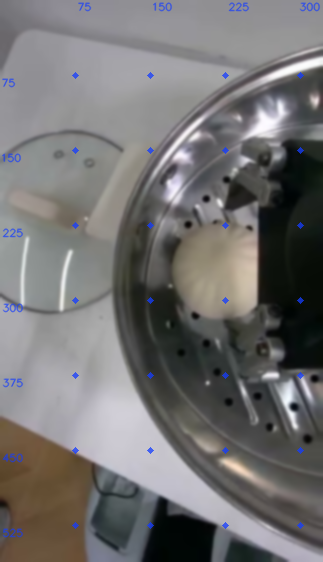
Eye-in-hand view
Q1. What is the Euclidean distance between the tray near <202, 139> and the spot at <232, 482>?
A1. roughly 9.5 inches

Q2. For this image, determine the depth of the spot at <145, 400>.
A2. roughly 6.8 inches

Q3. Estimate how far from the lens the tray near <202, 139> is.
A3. roughly 9.1 inches

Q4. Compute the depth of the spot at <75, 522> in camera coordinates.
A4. roughly 43.2 inches

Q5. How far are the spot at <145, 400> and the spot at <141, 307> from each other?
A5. roughly 3.1 inches

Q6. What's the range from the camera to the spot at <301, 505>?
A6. roughly 6.8 inches

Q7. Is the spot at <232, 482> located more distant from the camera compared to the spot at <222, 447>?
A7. no

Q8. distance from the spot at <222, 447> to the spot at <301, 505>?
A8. roughly 2.4 inches

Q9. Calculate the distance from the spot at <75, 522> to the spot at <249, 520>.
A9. roughly 42.3 inches

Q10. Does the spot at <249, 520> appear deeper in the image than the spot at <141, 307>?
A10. yes

